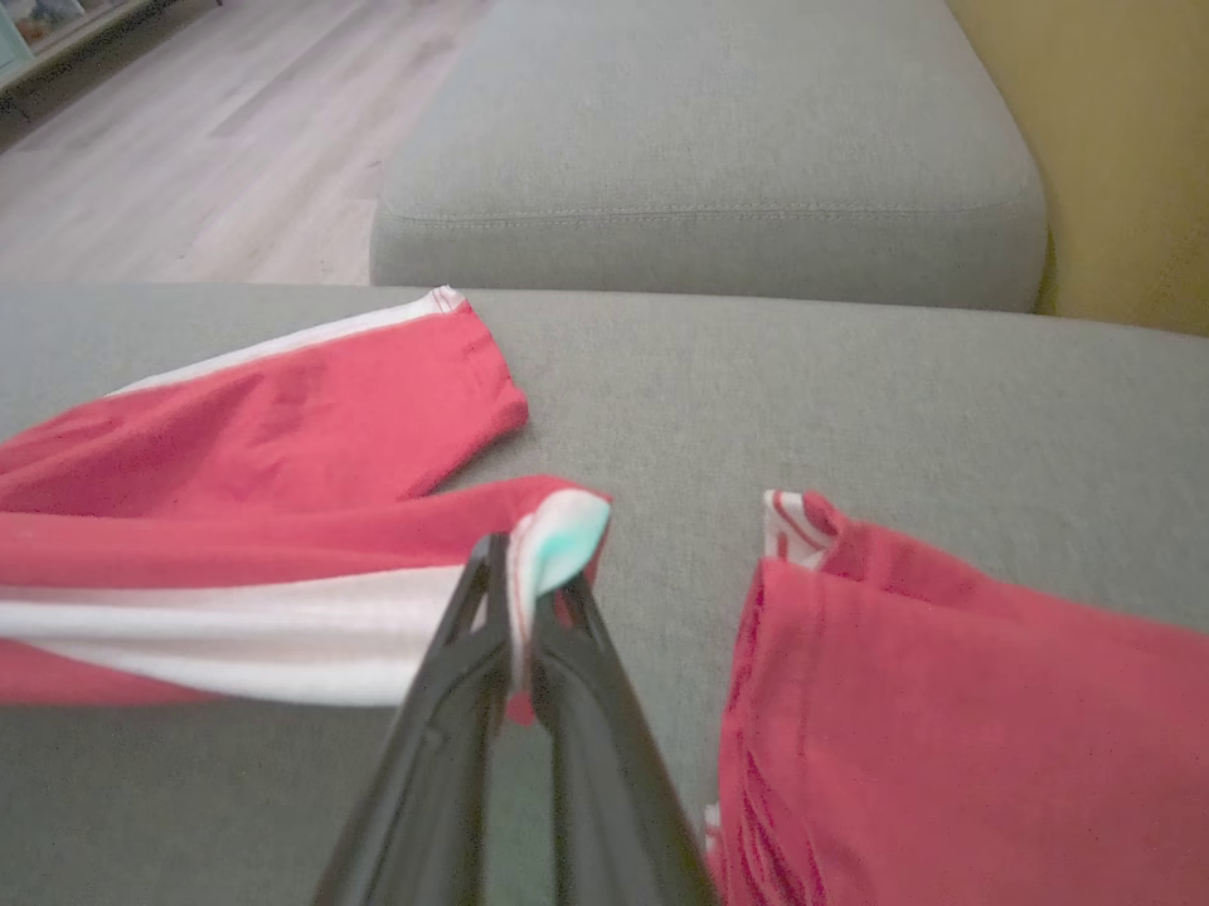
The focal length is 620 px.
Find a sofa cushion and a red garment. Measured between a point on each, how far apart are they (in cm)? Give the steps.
Sofa cushion: pixel (669, 146), depth ≈ 49.2 cm
Red garment: pixel (1004, 746), depth ≈ 15.6 cm
Difference across the image ≈ 34.9 cm
Depth difference = 49.2 − 15.6 = 33.6 cm
Straight-line distance = √(difference across the image² + depth difference²) = √(34.9² + 33.6²) = 48.4 cm
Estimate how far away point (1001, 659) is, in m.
0.165
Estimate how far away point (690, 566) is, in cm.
23.9
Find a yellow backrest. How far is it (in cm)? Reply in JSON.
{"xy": [1161, 89], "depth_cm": 35.9}
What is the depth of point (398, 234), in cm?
54.2
